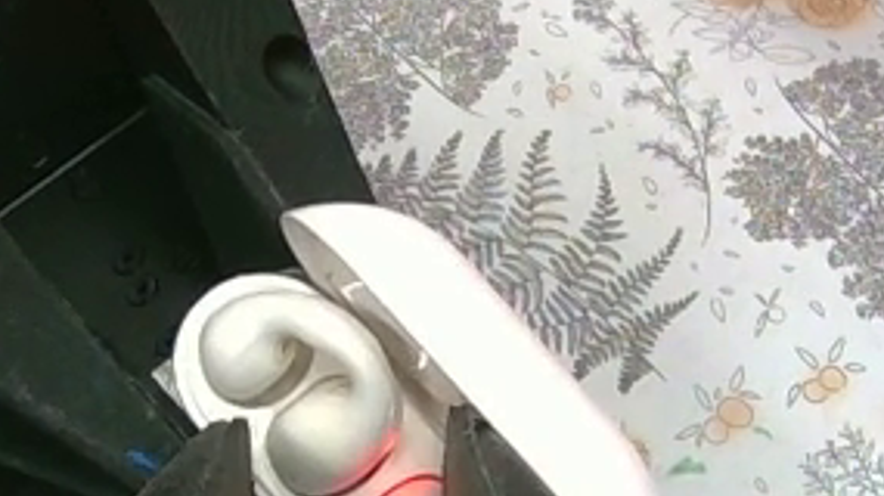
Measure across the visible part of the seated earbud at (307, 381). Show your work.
Actual size ~ 2.7 cm
Edges: (245, 298), (372, 469)
Apparent size = sqrt((372 - 245)**2 + (469 - 298)**2) = 213 px
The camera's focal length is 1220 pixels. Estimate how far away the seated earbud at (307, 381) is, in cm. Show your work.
Distance from the camera = focal length * actual size / apparent size = 1220 * 2.7 / 213 = 15.5 cm
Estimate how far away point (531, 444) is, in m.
0.139
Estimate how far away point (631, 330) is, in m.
0.468
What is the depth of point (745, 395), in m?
0.447
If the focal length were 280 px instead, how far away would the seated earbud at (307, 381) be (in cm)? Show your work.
Distance from the camera = focal length * actual size / apparent size = 280 * 2.7 / 213 = 3.5 cm
